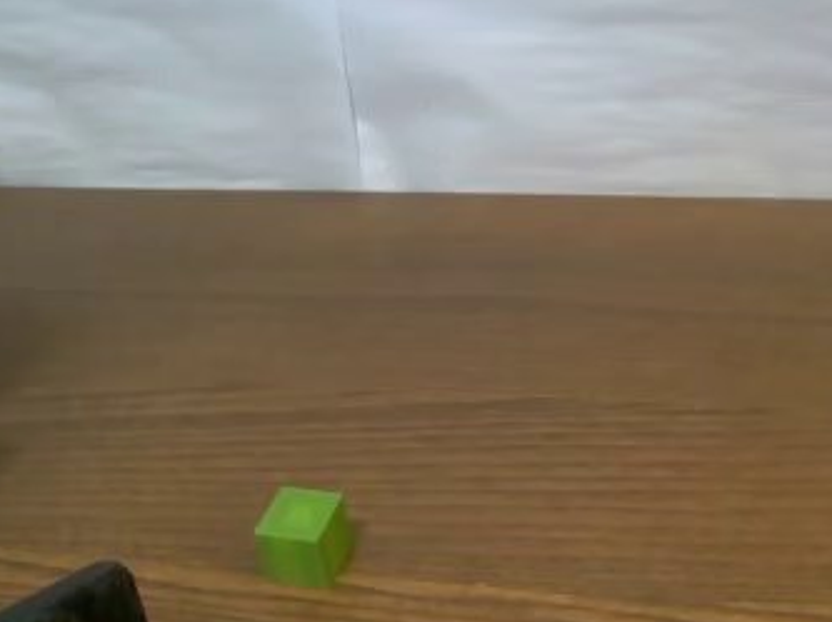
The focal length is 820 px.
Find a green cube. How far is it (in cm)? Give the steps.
Position in the image: (303, 535)
Edge pixels: (256, 537), (353, 537)
Size in pixels = 353 − 256 = 97 px
True size ≈ 3.7 cm
Depth = focal length × true size / size in pixels = 820 × 3.7 / 97 = 31.3 cm
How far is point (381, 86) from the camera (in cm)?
60.9
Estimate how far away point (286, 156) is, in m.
0.651
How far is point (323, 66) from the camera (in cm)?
60.6
